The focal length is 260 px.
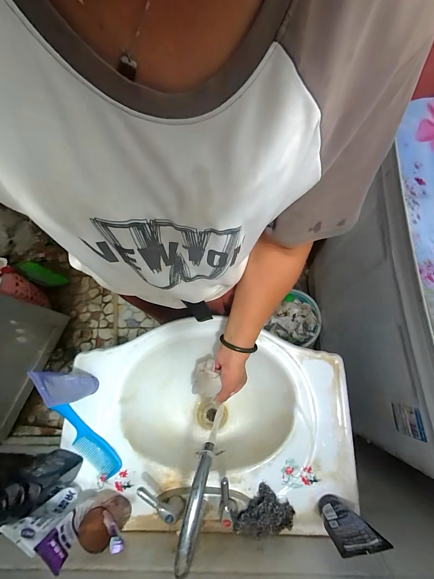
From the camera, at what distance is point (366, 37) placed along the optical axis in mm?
164

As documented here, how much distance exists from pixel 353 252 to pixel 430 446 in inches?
20.55

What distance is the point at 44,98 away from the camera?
16.6cm

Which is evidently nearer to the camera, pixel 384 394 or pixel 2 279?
pixel 384 394

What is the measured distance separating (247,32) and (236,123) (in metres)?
0.044

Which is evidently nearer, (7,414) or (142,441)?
(142,441)

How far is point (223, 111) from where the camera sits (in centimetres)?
18.3

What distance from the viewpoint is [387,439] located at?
618 millimetres

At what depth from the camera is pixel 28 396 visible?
1.345 meters

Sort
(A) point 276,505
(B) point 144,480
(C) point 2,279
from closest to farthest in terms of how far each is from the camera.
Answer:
(A) point 276,505, (B) point 144,480, (C) point 2,279

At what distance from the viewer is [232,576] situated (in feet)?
1.177

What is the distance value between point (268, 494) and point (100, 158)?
0.595 meters

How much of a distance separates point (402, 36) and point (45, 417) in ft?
5.684

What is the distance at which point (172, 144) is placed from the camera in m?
0.191

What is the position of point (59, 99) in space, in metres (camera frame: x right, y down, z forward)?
(-0.092, -0.110, 0.168)

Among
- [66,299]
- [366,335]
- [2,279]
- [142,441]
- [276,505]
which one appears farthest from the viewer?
[66,299]

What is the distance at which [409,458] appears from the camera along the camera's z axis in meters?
0.537

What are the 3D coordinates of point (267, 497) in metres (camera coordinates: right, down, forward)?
(0.099, 0.403, 0.473)

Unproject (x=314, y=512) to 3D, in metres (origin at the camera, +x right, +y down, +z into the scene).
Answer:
(0.190, 0.435, 0.468)

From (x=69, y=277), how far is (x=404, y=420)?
1.792 m

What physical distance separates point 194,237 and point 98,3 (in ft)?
0.471

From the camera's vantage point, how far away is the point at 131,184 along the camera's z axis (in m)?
0.203

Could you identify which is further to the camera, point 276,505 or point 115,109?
point 276,505
